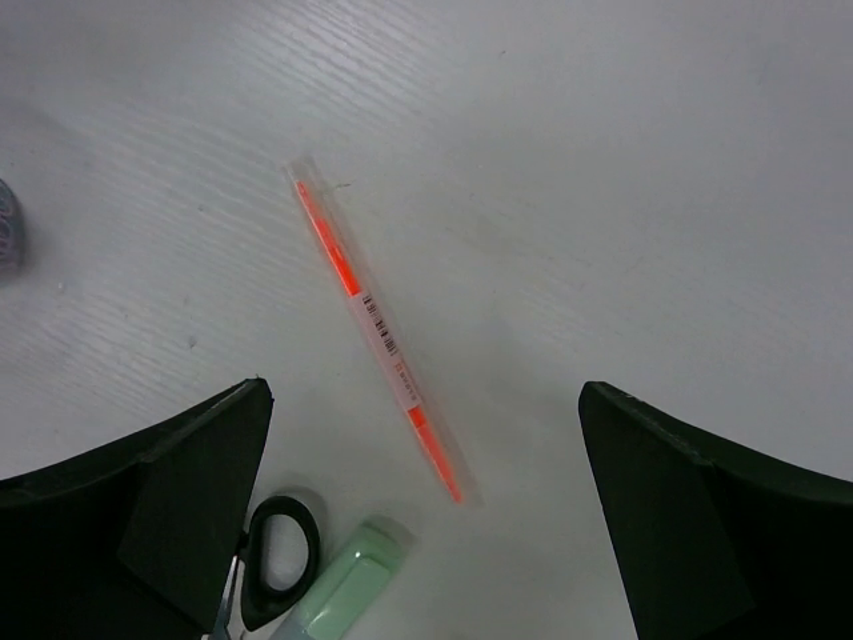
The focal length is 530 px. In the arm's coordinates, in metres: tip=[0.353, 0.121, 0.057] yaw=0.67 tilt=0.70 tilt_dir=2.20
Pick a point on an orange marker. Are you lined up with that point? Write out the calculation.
Orange marker: pixel (363, 303)
Where the gripper would land if it went straight down: (419, 349)
Offset right in the image ≈ -0.021 m
Offset up in the image ≈ 0.018 m
Image right, in the arm's axes = (cos(yaw), sin(yaw)) = (cos(0.67), sin(0.67)) = (0.784, 0.621)
Image up, in the arm's axes = (-sin(yaw), cos(yaw)) = (-0.621, 0.784)
Move = offset right * image right + offset up * image up = -0.021 * (0.784, 0.621) + 0.018 * (-0.621, 0.784) = (-0.028, 0.001) m
New position = tip + move = (0.353, 0.121) + (-0.028, 0.001) = (0.325, 0.122) m
Length of the move = sqrt((-0.028)^2 + 0.001^2) = 0.028 m
Lined up (within 0.02 m)? 0.028 >= 0.02, so no
